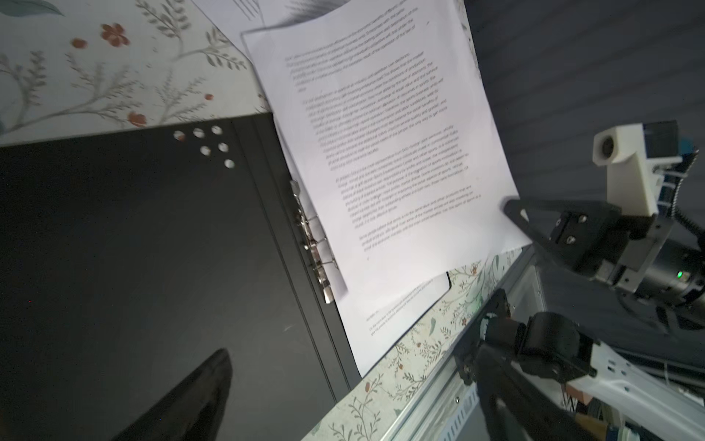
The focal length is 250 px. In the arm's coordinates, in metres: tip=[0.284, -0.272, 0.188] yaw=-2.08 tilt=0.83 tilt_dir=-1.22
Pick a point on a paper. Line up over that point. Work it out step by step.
Paper: pixel (373, 85)
Where the gripper would land: (244, 300)
Gap right in the image: about 0.115 m
Gap up in the image: about 0.217 m
Image right, in the arm's axes = (cos(yaw), sin(yaw)) = (cos(-2.08), sin(-2.08)) = (-0.487, -0.873)
Image up, in the arm's axes = (-sin(yaw), cos(yaw)) = (0.873, -0.487)
Move = gap right * image right + gap up * image up = 0.115 * (-0.487, -0.873) + 0.217 * (0.873, -0.487) = (0.133, -0.206) m
Goal = tip + move = (0.284, -0.272) + (0.133, -0.206) = (0.417, -0.478) m
Length of the move = sqrt(0.133^2 + (-0.206)^2) = 0.245 m
Lined up already (within 0.02 m)? 0.245 >= 0.02, so no
